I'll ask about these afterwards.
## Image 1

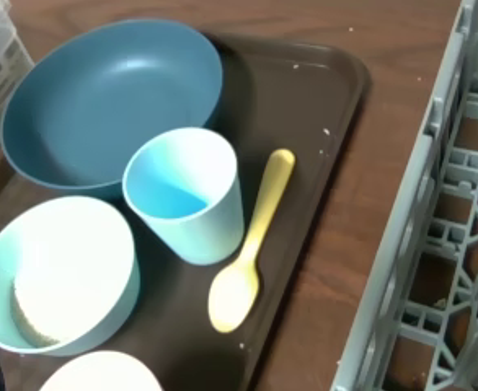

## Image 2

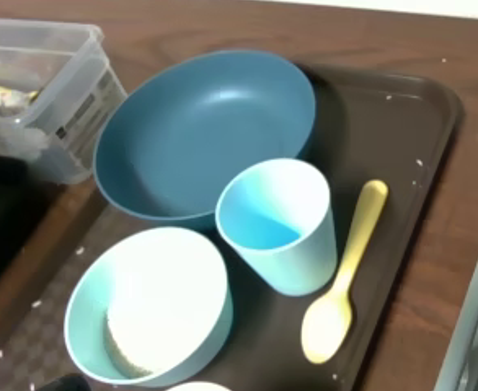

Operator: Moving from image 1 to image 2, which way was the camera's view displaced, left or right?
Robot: left
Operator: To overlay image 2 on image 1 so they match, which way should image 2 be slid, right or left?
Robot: left
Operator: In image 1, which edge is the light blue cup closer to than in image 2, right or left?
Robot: left
